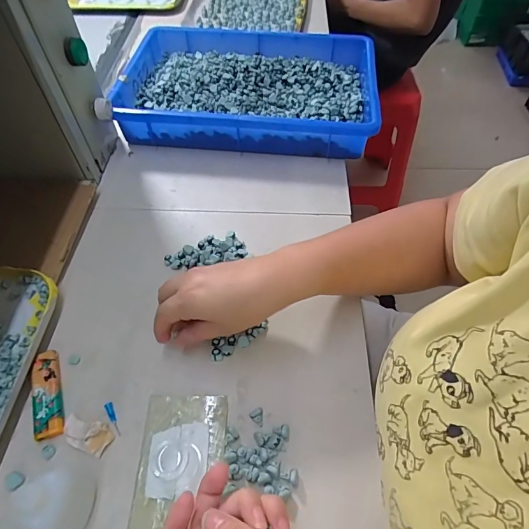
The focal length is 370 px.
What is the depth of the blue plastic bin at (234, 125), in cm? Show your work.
Endpoints: (111, 91), (380, 103)
True span ~ 41.1 cm
Span in the image = sqrt((380 - 111)**2 + (103 - 91)**2) = 269 px
Distance = focal length * true span / span in the image = 370 * 41.1 / 269 = 56.5 cm
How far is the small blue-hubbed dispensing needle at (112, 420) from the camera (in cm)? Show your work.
Endpoints: (109, 401), (118, 435)
True span ~ 3.0 cm
Span in the image = sqrt((118 - 109)**2 + (435 - 401)**2) = 35 px
Distance = focal length * true span / span in the image = 370 * 3.0 / 35 = 31.7 cm
